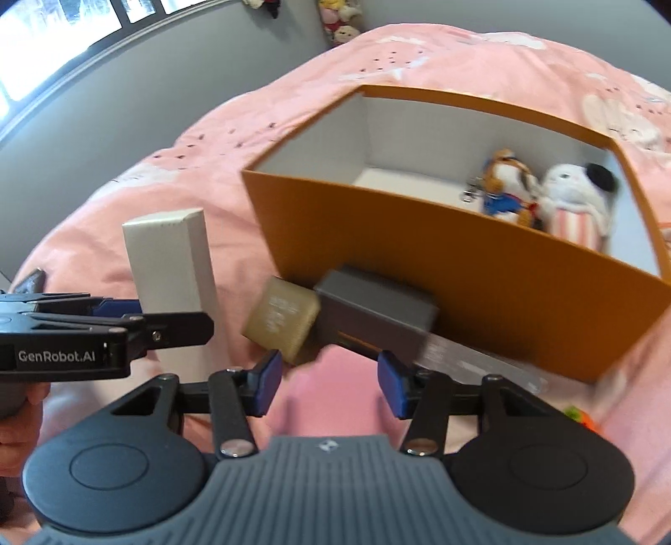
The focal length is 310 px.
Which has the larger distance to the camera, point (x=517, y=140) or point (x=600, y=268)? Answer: Point (x=517, y=140)
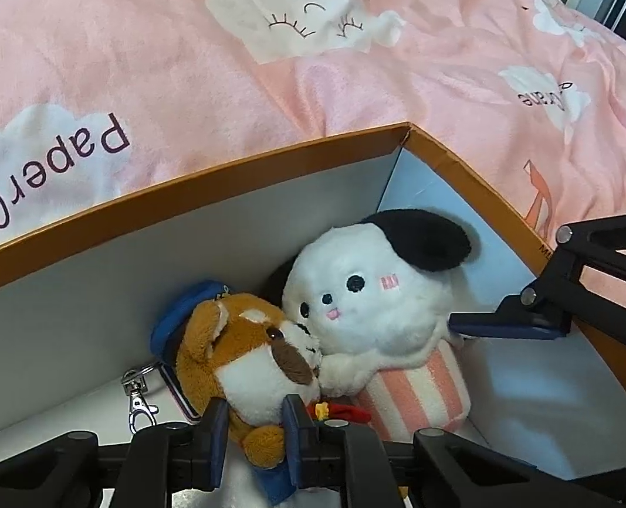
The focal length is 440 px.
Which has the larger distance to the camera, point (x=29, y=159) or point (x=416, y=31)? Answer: Point (x=416, y=31)
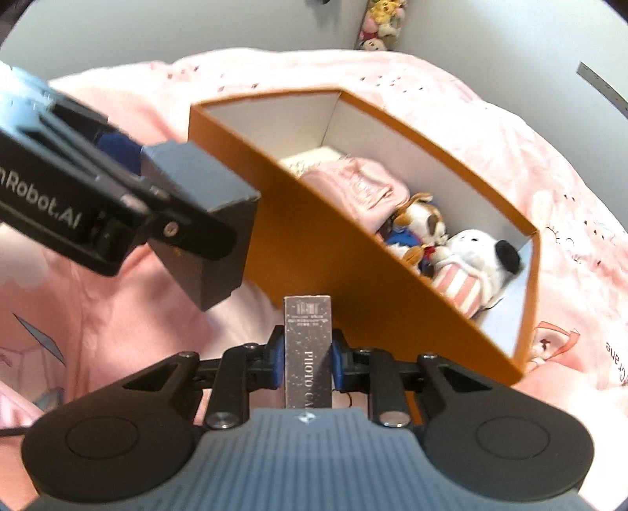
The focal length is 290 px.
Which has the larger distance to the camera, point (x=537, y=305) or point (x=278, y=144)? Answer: Point (x=278, y=144)
